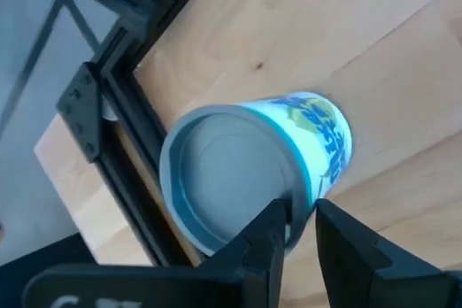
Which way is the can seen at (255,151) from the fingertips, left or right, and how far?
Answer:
1.7 centimeters left
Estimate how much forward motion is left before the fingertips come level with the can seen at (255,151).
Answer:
roughly 1.0 centimeters
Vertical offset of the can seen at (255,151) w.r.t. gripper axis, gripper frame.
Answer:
2.1 centimeters up
